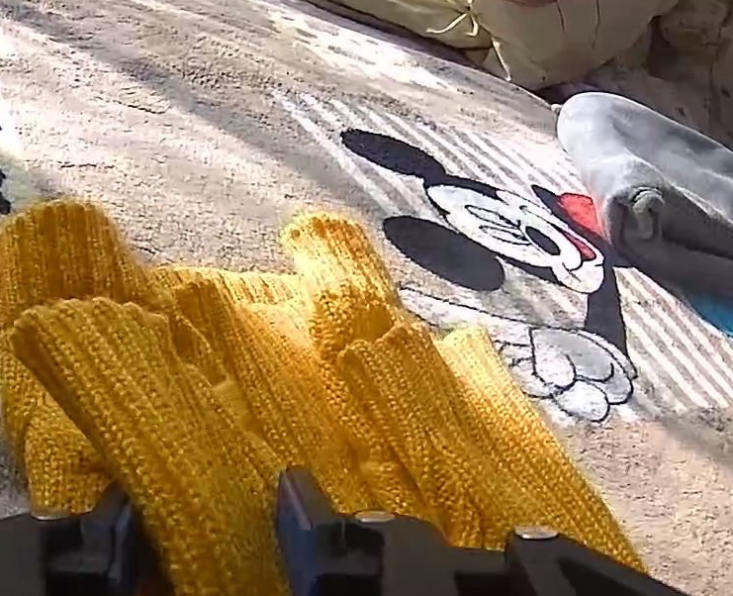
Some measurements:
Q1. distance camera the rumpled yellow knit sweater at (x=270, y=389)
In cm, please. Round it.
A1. 21 cm

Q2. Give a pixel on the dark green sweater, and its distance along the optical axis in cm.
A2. This photo doesn't show any dark green sweater.

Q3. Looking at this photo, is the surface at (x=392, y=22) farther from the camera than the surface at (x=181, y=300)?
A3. yes

